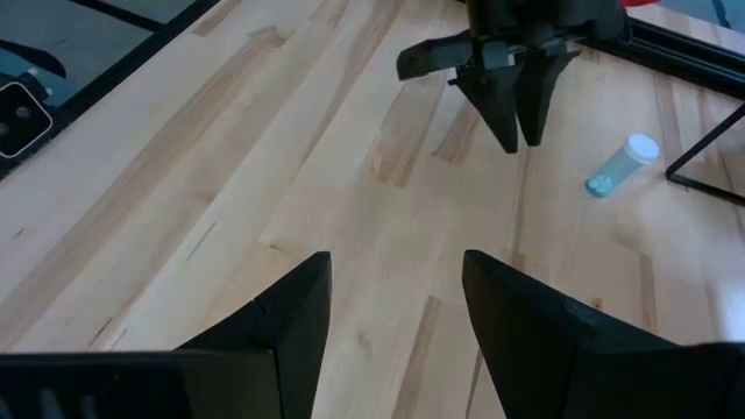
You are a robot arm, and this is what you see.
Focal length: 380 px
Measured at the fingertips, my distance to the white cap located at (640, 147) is 11.6 inches.
